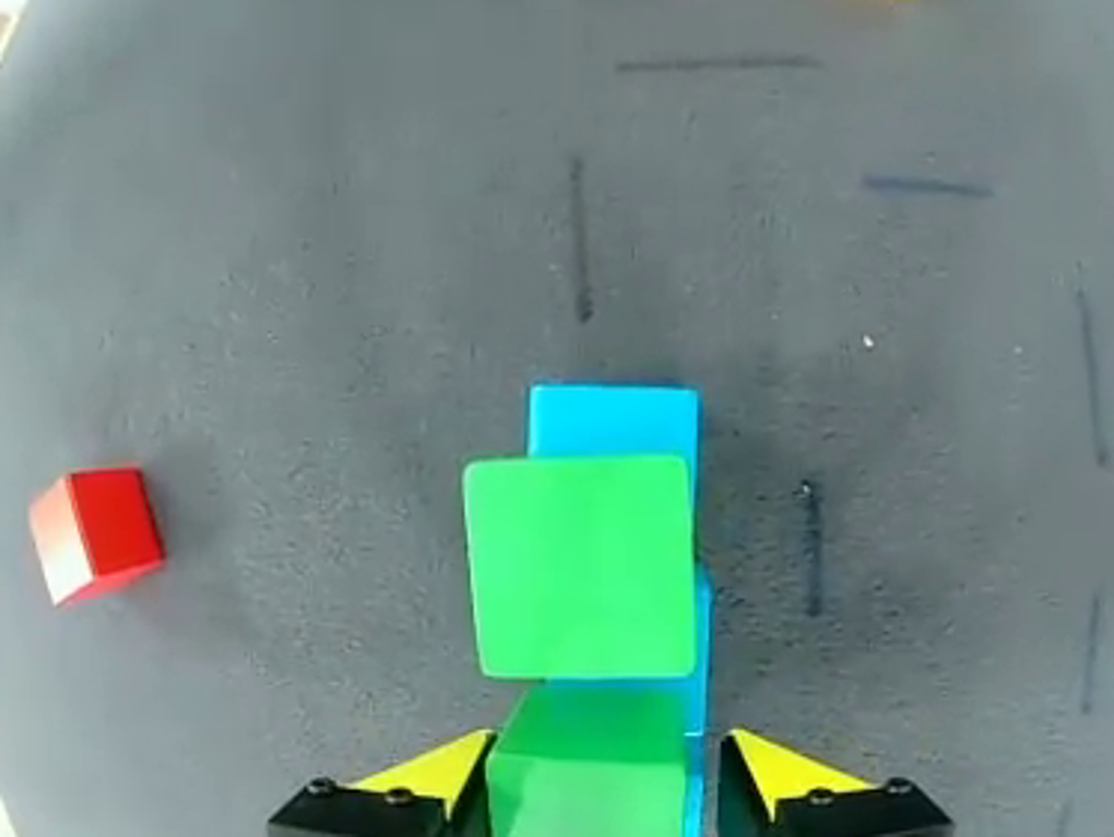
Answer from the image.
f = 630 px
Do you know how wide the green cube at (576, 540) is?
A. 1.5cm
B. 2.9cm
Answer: B
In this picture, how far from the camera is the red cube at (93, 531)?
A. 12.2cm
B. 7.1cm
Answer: A
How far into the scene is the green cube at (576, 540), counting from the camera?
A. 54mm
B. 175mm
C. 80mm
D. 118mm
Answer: C
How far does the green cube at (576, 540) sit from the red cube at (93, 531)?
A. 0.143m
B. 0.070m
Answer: A
